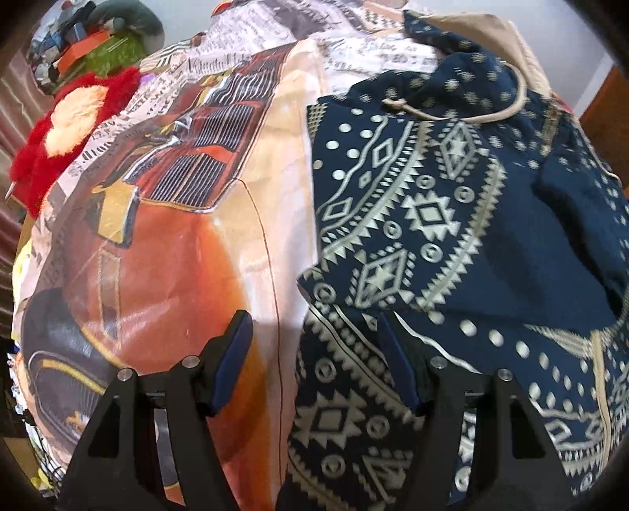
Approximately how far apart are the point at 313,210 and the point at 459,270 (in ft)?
0.344

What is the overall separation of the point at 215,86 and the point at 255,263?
0.178m

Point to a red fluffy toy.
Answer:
[67, 129]

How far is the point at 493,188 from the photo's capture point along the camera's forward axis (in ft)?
0.394

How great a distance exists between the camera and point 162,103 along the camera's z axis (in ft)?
0.555

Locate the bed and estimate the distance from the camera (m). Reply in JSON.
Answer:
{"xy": [177, 236], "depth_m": 0.124}

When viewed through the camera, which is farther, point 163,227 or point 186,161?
point 186,161

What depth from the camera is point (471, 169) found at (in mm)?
131

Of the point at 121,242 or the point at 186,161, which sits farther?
the point at 186,161

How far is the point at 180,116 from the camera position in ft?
0.521

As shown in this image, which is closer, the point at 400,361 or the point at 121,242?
the point at 400,361

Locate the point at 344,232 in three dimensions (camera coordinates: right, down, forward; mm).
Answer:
(17, -13, 147)

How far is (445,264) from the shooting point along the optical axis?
0.427ft

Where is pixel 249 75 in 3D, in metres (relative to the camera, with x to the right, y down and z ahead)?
(-0.064, -0.173, 0.182)

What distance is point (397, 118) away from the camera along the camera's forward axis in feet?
0.552

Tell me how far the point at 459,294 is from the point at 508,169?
9.3cm

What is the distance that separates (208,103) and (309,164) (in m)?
0.108

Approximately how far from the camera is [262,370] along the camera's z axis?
13.0 centimetres

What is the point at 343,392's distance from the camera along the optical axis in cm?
10.8
